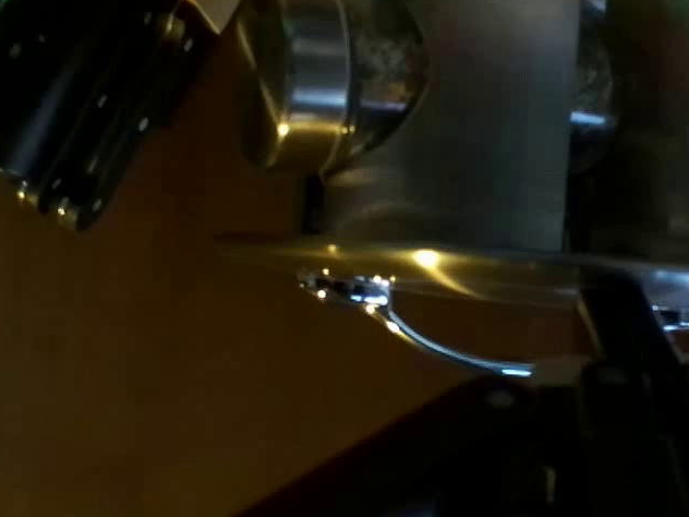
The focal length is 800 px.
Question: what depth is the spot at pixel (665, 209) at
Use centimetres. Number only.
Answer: 16.3

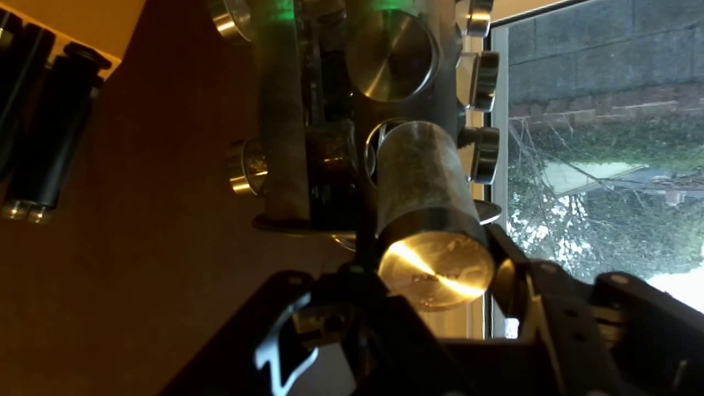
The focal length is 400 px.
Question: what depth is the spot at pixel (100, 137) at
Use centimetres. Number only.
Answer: 37.2

